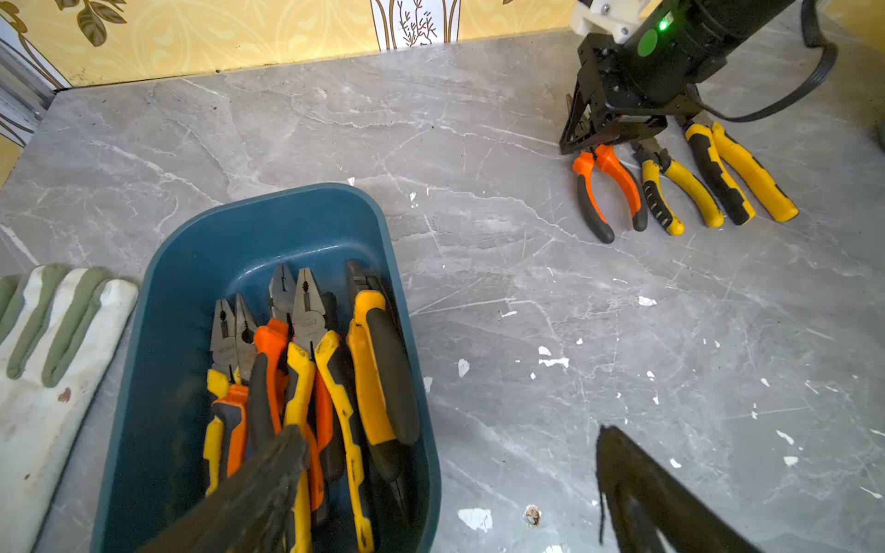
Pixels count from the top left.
**Which horizontal direction does the dark teal plastic storage box located at (318, 225) take toward the orange-handled pliers located at (600, 158) in this image, right or left?**
right

**With this view, which vertical direction should the gripper go to avoid bumping into the orange-handled pliers located at (600, 158)?**
down

**Picture the gripper moving 500 millimetres forward the way it points: would its fingertips end up short of the orange-handled pliers located at (600, 158)?**
no

